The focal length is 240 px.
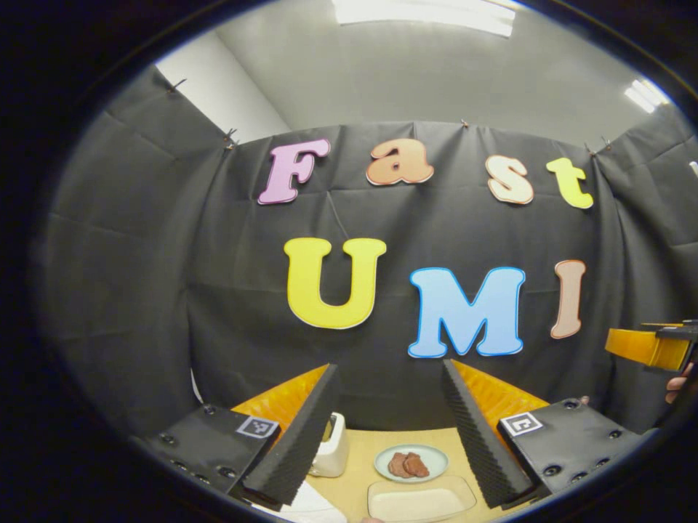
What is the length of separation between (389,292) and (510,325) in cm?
40.5

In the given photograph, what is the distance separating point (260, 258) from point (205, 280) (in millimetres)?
288

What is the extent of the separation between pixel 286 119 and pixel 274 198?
2.32 m

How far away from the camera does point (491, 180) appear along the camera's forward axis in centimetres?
67.4

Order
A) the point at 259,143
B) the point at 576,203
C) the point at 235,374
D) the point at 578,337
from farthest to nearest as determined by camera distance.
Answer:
the point at 259,143 > the point at 235,374 > the point at 576,203 > the point at 578,337

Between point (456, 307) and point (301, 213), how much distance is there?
0.65m

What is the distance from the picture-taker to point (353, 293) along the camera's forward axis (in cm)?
70.7

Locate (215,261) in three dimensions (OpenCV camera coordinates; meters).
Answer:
(-0.554, 0.000, 0.847)

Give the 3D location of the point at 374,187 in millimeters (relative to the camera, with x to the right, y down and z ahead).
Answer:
(87, -306, 806)

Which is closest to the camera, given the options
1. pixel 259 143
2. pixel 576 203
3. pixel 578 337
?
pixel 578 337

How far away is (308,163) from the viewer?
913mm

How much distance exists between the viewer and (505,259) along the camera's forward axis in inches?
23.99

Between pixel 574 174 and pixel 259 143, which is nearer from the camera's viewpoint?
pixel 574 174

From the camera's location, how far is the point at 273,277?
785mm

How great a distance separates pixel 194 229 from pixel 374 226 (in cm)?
80.7

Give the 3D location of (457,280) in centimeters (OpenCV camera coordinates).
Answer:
(32.4, 6.6, 63.9)

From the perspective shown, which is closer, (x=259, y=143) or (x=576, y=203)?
(x=576, y=203)

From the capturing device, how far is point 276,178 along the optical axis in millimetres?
929

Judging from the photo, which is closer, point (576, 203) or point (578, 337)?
point (578, 337)

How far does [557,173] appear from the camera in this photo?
554mm

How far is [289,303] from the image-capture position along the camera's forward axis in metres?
0.74

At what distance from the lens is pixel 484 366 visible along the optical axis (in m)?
0.57

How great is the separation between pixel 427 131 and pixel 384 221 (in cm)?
53.9
